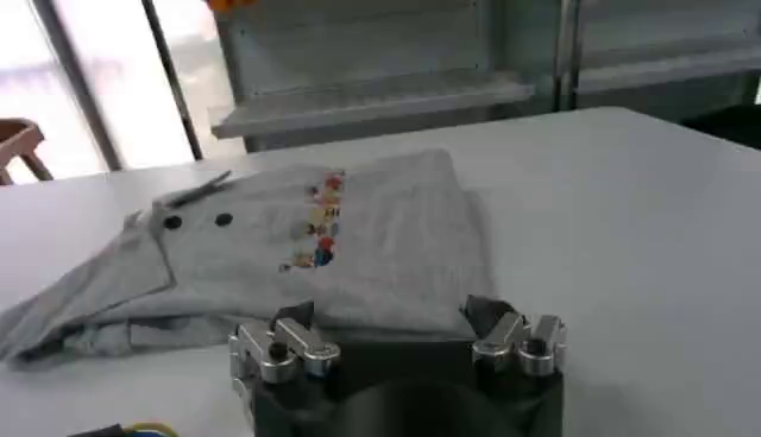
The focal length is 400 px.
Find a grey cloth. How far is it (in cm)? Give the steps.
Pixel: (196, 272)
Opposite edges: (80, 265), (481, 242)
Apparent span = √((481 − 80)² + (265 − 242)²) = 402 px
True span ≈ 28.4 cm
Distance = focal length × true span ÷ apparent span = 400 × 28.4 ÷ 402 = 28.3 cm
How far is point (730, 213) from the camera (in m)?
0.294
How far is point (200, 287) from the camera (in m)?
0.258
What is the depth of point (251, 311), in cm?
24.0
